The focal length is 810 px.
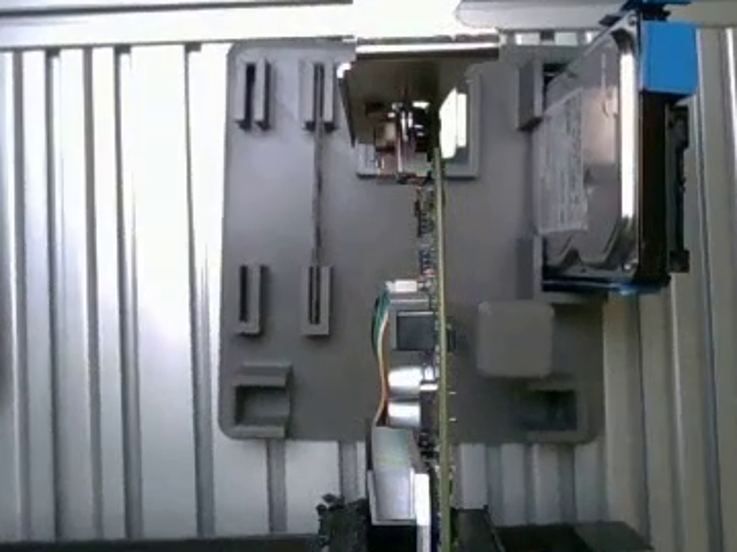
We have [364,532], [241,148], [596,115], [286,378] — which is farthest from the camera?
[241,148]

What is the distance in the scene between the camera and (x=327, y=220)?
441mm

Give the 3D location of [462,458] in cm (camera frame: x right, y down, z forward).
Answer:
(5.1, 10.0, 45.2)

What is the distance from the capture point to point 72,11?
0.44 metres

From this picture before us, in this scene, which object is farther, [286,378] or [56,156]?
[56,156]

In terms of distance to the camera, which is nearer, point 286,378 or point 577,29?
point 286,378

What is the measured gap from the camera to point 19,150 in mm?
441

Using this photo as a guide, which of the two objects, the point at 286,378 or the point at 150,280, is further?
the point at 150,280

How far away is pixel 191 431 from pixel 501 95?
0.25 m

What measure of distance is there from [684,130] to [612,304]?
0.17 meters

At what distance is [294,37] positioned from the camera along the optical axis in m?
0.44

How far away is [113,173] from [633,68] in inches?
11.09

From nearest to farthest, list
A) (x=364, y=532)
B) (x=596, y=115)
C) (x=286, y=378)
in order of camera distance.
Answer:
(x=364, y=532) < (x=596, y=115) < (x=286, y=378)

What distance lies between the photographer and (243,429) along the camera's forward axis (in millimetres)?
405

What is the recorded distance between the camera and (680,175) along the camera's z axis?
0.30m

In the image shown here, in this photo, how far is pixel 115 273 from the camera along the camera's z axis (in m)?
0.44

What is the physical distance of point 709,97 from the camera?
45.4cm

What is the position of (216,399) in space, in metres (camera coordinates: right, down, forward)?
(-0.084, 0.067, 0.446)

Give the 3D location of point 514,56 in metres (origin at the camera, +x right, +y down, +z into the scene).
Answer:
(0.080, -0.121, 0.442)

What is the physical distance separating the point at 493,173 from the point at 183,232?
17.4 centimetres

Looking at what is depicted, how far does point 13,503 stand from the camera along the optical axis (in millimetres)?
441

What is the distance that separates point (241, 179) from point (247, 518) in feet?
0.61

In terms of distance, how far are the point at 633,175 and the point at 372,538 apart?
20.5 centimetres
